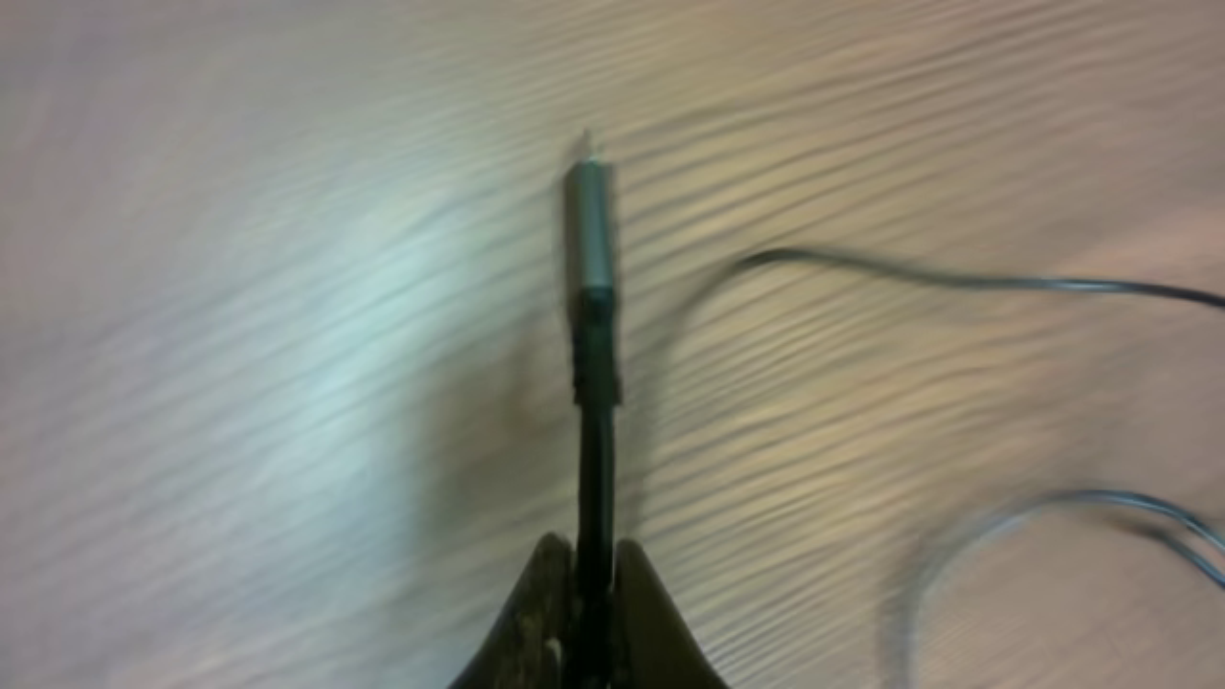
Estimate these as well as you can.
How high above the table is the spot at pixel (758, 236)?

approx. 0.0 cm

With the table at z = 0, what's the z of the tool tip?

approx. 14.2 cm

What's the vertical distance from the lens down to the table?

approx. 23.5 cm

